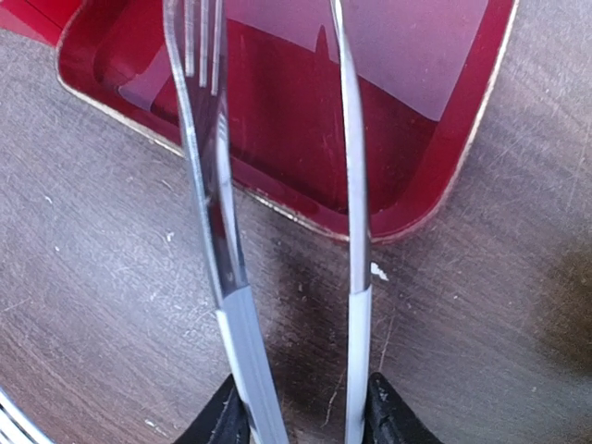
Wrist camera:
- For this image, determine the depth of pixel x=531, y=209.
- 10.5 cm
- Where along the depth axis is pixel x=302, y=68, counting from the camera?
- 10.8 cm
- Depth estimate for pixel x=372, y=17, please.
- 10.8 cm
- what's the real distance pixel x=536, y=29 to pixel x=302, y=68
- 12.5 cm
- Distance of pixel x=221, y=339 from the lens?
- 10.9 cm
- 25 cm: is pixel x=431, y=166 farther than that from the camera? Reply YES or NO.
- NO
